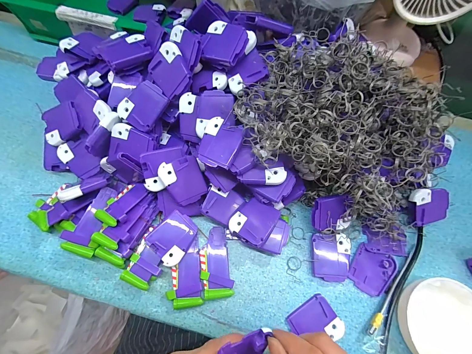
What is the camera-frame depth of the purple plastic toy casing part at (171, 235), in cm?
29.7
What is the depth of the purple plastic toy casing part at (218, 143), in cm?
27.7
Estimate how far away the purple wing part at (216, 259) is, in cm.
30.4
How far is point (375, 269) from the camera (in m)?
0.303
